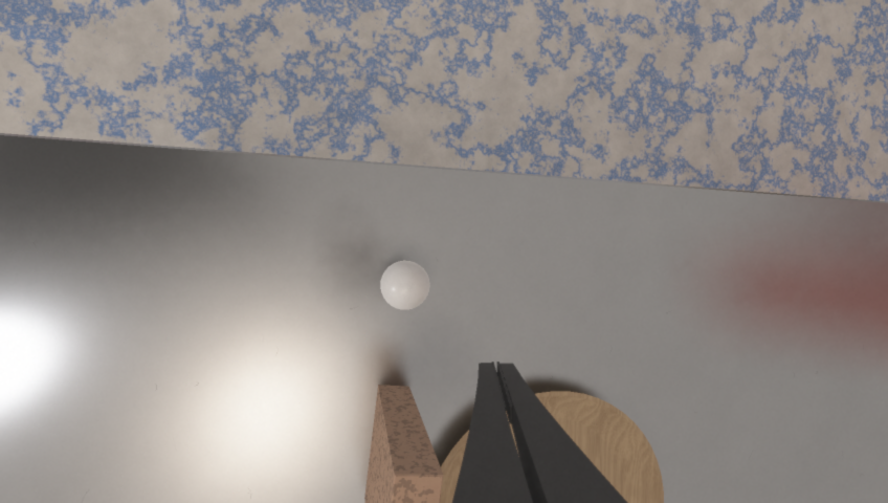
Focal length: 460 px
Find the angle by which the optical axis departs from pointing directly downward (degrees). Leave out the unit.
12
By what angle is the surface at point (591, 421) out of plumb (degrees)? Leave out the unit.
63
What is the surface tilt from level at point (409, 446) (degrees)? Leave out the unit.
90
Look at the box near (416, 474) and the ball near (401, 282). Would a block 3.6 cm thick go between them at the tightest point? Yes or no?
yes
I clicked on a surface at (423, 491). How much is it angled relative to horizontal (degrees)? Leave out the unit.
0
